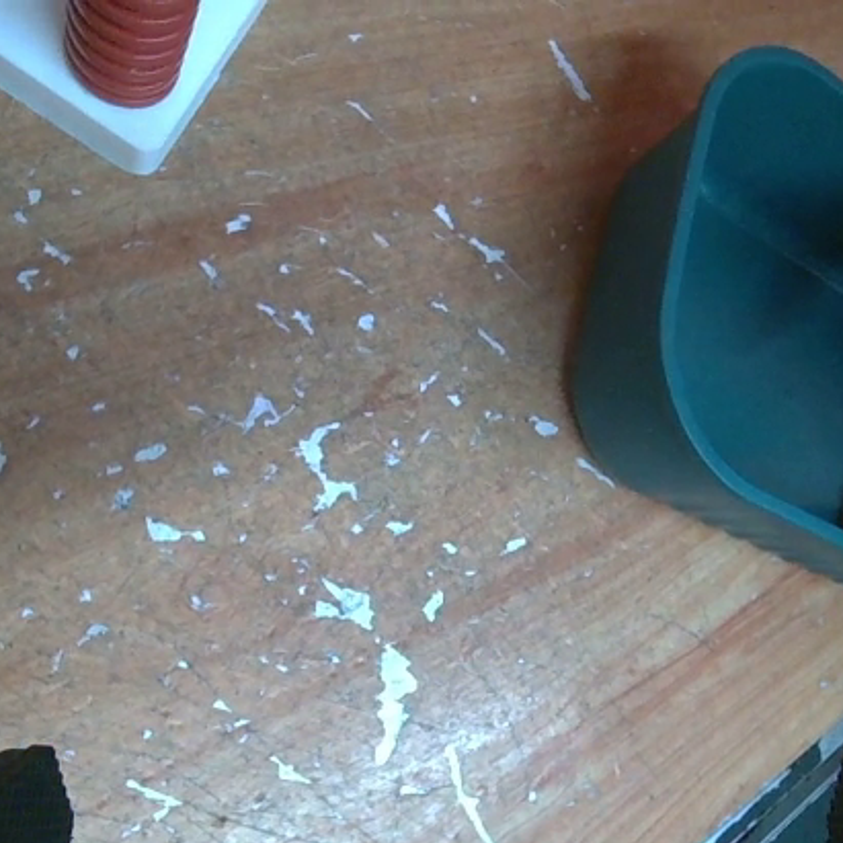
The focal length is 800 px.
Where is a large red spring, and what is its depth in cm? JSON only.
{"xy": [128, 46], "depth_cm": 19.2}
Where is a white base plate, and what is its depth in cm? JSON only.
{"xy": [5, 39], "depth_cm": 20.6}
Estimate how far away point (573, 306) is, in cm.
30.2
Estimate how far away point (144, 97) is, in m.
0.21
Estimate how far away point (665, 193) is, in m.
0.26
